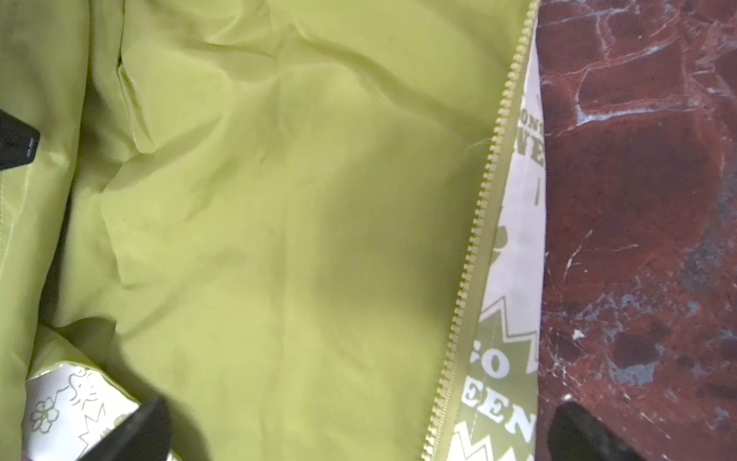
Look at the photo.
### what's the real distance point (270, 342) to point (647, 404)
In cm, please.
approx. 16.2 cm

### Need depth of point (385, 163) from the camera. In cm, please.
approx. 17.9 cm

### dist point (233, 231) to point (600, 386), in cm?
approx. 17.5 cm

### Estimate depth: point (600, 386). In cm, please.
approx. 17.1 cm

